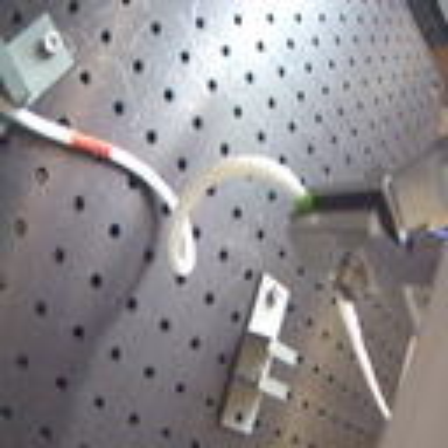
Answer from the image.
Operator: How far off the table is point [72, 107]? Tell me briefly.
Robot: It's 0 mm up.
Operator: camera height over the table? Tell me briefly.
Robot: The camera is at 208 mm.
